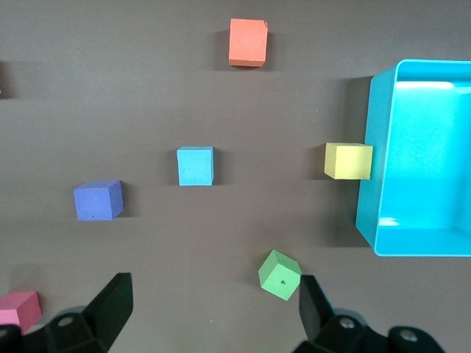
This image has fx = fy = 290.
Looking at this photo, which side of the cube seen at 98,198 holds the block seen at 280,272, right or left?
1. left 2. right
2

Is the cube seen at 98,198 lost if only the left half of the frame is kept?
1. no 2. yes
1

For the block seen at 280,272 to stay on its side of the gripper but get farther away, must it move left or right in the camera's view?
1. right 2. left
1

